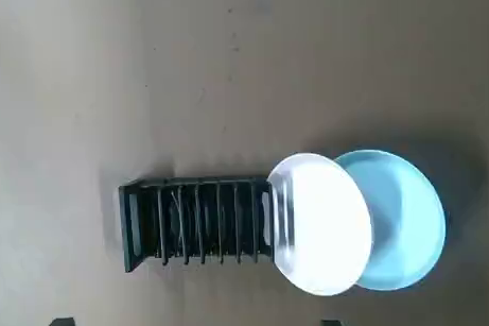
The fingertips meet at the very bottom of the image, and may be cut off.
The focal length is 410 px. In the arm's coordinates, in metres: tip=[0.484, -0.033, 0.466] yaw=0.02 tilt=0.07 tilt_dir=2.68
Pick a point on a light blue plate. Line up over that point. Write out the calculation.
Light blue plate: at (402, 199)
Where the gripper would land: (236, 192)
Offset right in the picture ≈ 0.215 m
Offset up in the picture ≈ -0.004 m
Picture right, in the arm's axes = (cos(yaw), sin(yaw)) = (cos(0.02), sin(0.02)) = (1.000, 0.020)
Picture up, in the arm's axes = (-sin(yaw), cos(yaw)) = (-0.020, 1.000)
Move = offset right × picture right + offset up × picture up = 0.215 × (1.000, 0.020) + (-0.004) × (-0.020, 1.000) = (0.215, 0.000) m
Target = tip + move = (0.484, -0.033) + (0.215, 0.000) = (0.699, -0.033) m
Length of the move = √(0.215² + 0.000²) = 0.215 m
Already lined up (within 0.02 m)? 0.215 ≥ 0.02, so no
